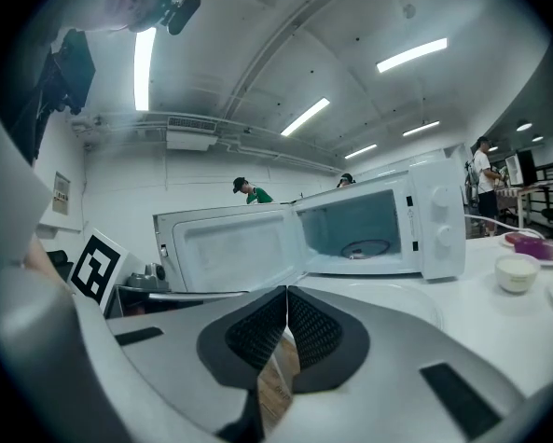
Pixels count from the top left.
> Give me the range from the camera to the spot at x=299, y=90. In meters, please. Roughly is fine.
2.3
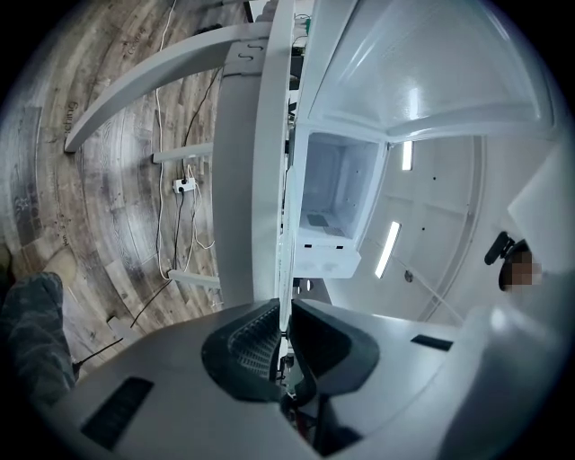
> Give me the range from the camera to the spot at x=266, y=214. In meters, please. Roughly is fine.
0.1
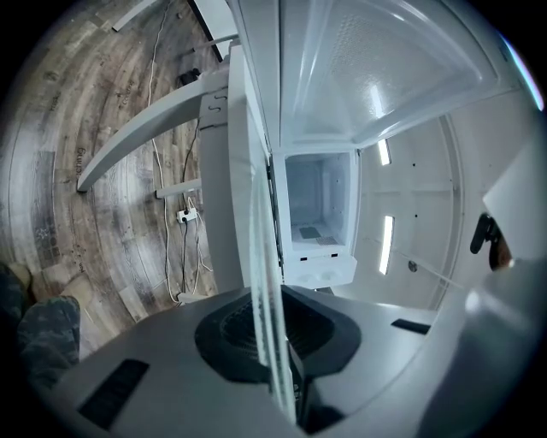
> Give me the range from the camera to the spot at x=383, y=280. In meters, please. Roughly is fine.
2.6
